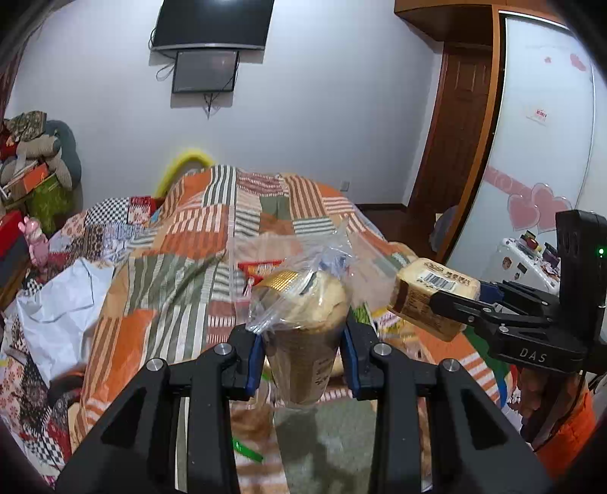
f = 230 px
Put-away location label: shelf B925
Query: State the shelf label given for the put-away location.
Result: Shelf B925
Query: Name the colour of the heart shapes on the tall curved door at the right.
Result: Pink
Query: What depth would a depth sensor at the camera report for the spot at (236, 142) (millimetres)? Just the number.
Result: 1427
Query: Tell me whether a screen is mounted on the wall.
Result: Yes, there is a dark screen mounted on the wall.
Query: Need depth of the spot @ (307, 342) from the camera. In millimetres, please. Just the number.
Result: 86
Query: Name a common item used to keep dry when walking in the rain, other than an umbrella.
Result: A raincoat
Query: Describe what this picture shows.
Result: A gripper holds a clear plastic-wrapped item over a bed with a patchwork-patterned cover, while another gripper at the right holds a small package in a bedroom with a wall-mounted screen.
